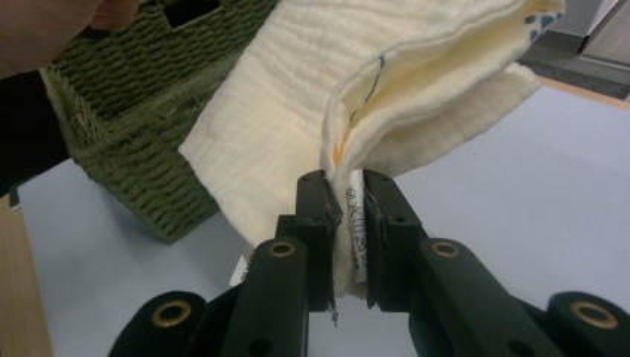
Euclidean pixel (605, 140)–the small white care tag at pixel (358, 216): 12.6 in
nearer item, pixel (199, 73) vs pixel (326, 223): pixel (326, 223)
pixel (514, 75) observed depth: 4.6 in
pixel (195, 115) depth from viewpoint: 9.5 in
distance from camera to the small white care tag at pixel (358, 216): 3.6 in
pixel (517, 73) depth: 4.6 in
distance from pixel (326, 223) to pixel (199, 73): 18.7 in
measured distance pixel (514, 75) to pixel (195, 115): 8.0 in
